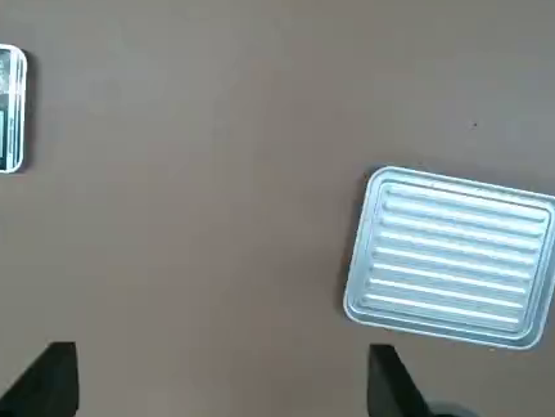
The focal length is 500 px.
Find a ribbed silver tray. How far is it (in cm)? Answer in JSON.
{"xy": [458, 259], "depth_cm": 62.2}
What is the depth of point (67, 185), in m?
0.611
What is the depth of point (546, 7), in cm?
59.1
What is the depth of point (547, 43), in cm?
59.6
